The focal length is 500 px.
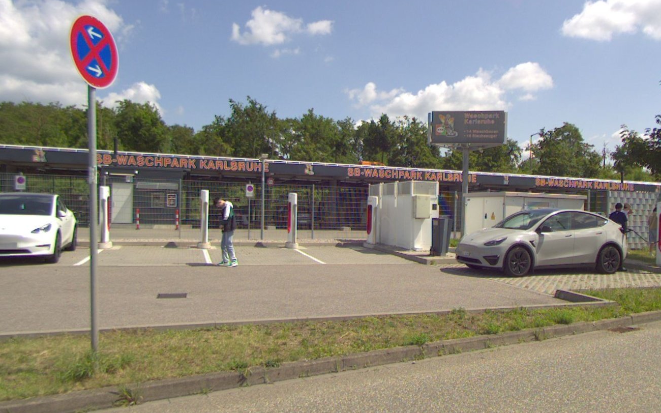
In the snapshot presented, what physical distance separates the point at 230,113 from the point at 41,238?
63679 mm

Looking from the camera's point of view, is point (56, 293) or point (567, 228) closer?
point (56, 293)

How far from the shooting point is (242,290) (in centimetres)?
917

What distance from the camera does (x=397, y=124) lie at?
73185 mm

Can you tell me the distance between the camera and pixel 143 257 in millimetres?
13222

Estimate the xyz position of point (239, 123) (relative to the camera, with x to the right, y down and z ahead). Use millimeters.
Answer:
(-11352, -9923, 63800)

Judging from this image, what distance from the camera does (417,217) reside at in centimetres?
1673

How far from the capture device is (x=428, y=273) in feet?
37.5

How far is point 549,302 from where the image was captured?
24.4ft

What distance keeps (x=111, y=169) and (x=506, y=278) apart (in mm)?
23911

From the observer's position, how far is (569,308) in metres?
7.36

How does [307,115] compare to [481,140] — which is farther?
[307,115]

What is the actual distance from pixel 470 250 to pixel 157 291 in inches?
278

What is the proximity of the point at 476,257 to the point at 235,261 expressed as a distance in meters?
5.98

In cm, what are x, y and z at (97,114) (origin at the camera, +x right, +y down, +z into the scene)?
(-3528, -1337, 7904)

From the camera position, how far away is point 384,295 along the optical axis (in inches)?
341

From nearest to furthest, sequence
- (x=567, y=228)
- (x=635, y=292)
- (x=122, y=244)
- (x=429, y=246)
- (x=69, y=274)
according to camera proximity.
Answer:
(x=635, y=292) → (x=69, y=274) → (x=567, y=228) → (x=429, y=246) → (x=122, y=244)

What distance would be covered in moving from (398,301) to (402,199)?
30.5 feet

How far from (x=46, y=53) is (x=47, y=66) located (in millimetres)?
102

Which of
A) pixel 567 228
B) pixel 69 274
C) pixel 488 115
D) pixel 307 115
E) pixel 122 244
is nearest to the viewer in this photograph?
pixel 69 274

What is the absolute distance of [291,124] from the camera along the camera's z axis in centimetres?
7857

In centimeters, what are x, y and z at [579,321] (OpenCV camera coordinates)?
(349, 154, 678)

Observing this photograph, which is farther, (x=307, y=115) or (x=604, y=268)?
(x=307, y=115)
